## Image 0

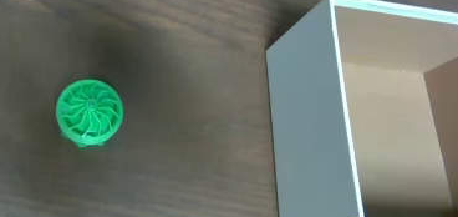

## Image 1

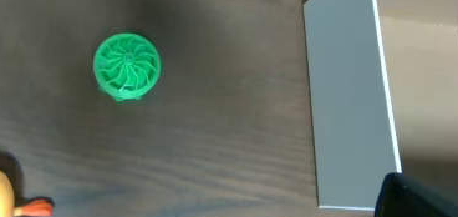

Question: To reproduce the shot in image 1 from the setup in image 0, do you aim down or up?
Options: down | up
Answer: down

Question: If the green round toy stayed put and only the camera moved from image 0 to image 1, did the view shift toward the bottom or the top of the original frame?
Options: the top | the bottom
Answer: the bottom

